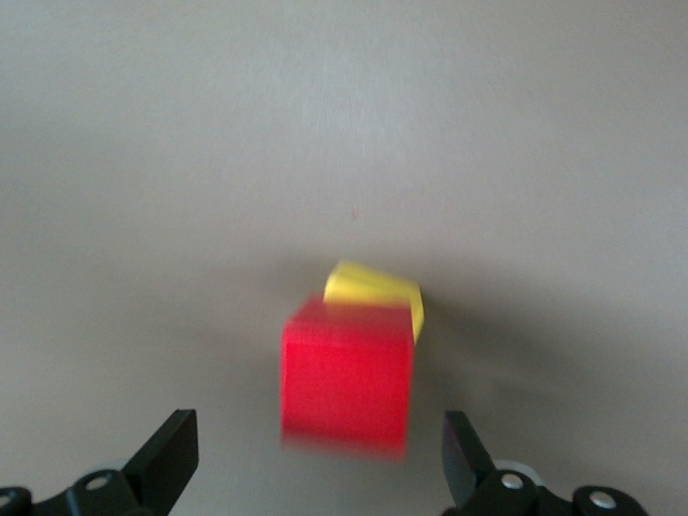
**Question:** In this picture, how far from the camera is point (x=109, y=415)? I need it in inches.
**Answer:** ~11 inches

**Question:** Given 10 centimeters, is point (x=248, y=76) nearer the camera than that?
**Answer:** No

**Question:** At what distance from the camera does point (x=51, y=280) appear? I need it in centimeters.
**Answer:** ~27 centimeters

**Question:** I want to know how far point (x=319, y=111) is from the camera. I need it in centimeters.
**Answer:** ~24 centimeters

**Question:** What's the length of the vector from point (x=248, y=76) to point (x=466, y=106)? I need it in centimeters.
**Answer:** ~12 centimeters

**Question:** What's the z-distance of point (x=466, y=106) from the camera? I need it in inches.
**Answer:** ~9 inches

